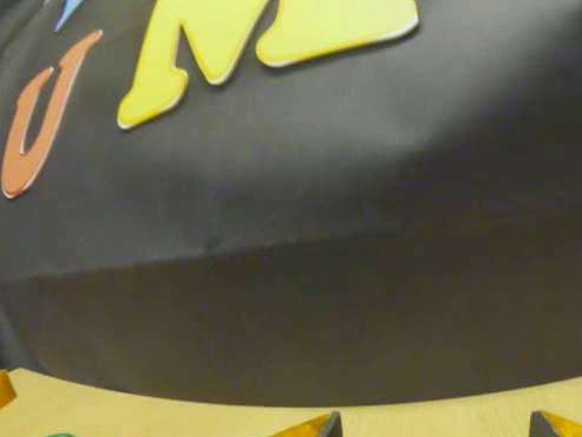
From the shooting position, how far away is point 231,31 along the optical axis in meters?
0.339

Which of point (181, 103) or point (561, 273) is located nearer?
point (561, 273)

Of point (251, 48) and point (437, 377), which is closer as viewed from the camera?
point (437, 377)

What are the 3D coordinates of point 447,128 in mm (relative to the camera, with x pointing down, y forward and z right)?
(-75, 244, 106)

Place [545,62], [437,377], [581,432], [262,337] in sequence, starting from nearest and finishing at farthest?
[581,432] → [545,62] → [437,377] → [262,337]

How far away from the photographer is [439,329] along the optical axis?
0.873 feet

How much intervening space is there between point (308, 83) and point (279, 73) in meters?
0.033

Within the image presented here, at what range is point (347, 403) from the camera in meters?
0.309

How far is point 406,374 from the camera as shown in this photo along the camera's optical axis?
28.2 cm

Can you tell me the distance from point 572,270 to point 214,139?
32.2 centimetres

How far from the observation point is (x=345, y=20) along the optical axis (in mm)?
287

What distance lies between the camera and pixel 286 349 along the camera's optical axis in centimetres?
31.1

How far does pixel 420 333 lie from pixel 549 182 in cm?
16.8

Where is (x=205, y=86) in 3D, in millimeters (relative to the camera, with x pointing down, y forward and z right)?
(-141, 340, -93)

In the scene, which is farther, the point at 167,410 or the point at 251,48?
the point at 167,410

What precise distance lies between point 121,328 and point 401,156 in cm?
34.7

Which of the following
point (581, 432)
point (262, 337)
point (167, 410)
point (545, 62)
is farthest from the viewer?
point (167, 410)

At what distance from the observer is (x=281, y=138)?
29.7 cm

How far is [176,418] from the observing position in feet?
1.125

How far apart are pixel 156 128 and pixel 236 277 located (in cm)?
18.7

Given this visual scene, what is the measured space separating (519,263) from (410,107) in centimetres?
15.7

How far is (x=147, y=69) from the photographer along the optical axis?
381 millimetres

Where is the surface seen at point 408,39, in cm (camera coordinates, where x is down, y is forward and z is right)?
(-16.6, 26.2, 7.9)
